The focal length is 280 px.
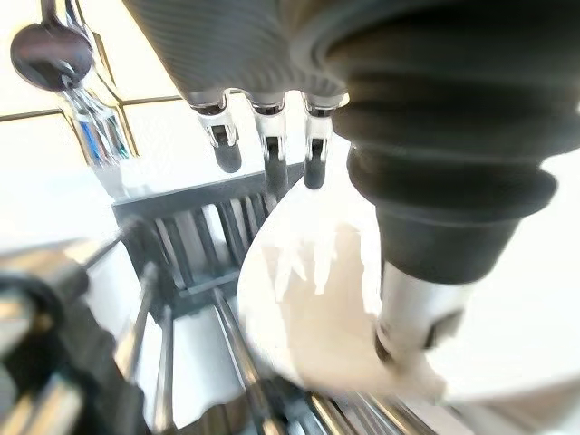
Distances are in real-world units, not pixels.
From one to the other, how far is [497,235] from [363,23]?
4.8 centimetres

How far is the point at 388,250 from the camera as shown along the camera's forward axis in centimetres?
7.4

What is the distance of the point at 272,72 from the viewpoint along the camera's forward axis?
71 mm

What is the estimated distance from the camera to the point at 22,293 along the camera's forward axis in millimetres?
95

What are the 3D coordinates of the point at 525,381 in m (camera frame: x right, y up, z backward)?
(0.074, -0.048, -0.091)

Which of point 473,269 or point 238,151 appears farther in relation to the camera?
point 238,151

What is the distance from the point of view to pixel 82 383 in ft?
0.314

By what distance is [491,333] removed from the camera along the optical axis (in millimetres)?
100

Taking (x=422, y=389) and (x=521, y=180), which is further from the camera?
(x=422, y=389)

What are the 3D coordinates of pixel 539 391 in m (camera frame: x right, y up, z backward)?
(0.085, -0.056, -0.099)

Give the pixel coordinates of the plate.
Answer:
[317,298]

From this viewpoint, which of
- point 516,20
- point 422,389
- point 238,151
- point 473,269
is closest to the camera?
point 516,20

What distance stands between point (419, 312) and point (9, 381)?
120 millimetres

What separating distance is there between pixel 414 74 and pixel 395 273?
0.048 metres

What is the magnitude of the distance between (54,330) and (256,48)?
111 millimetres

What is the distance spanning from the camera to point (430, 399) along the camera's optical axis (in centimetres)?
9.7

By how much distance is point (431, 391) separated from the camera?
0.316 ft

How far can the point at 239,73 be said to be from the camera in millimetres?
73
